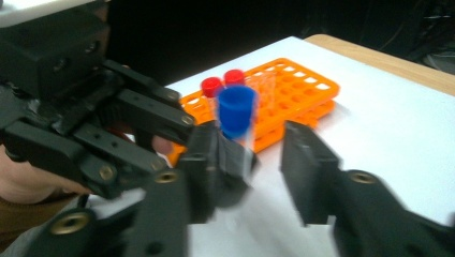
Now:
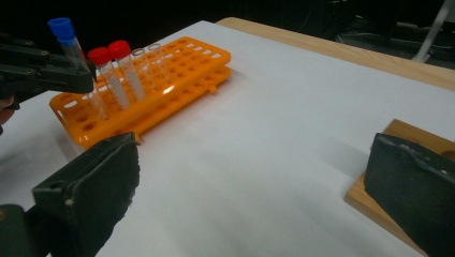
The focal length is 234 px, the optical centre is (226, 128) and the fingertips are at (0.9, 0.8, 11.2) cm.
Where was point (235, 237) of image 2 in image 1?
out of view
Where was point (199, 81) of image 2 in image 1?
[301, 114]
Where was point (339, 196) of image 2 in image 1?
out of view
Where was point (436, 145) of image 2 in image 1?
out of view
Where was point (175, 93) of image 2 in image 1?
[275, 126]
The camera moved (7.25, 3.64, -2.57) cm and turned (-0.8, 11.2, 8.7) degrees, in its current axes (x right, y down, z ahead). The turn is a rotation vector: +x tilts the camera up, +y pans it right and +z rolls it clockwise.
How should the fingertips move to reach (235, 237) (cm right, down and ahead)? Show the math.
Same point in image 1: out of view, so can't triangulate
Depth by eye ≈ 21.0 cm
Right of the camera = (x - centre x) · depth / focal length = (235 - 226) · 21.0 / 234 = 0.8 cm
Down from the camera = (y - centre y) · depth / focal length = (237 - 128) · 21.0 / 234 = 9.8 cm
Offset = (right, down, depth) - fingertips = (0.8, 9.8, 21.0) - (0.9, 0.8, 11.2) = (-0.1, 9.0, 9.8) cm
Would closing now pinch that exact spot? no
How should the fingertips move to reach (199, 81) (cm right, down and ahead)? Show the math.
Same point in image 1: (301, 114)
Lens distortion: small
With the camera's turn undone = (301, 114) rotated by (0.8, -11.2, -8.7) degrees = (250, 104)
Disparity in x = 250 - 199 = 51 px
Pixels from centre = 250 - 226 = 24 px
Depth = (focal length · move right - pixels from centre · move ahead) / disparity = (234 · 7.25 - 24 · (-2.57)) / 51 = (1696.5 - (-61.68)) / 51 = 1758.18 / 51 = 34.5 cm
Right of the camera = (x - centre x) · depth / focal length = (199 - 226) · 34.5 / 234 = -4.0 cm
Down from the camera = (y - centre y) · depth / focal length = (81 - 128) · 34.5 / 234 = -6.9 cm
Offset = (right, down, depth) - fingertips = (-4.0, -6.9, 34.5) - (0.9, 0.8, 11.2) = (-4.9, -7.7, 23.3) cm
Would closing now pinch that exact spot? no
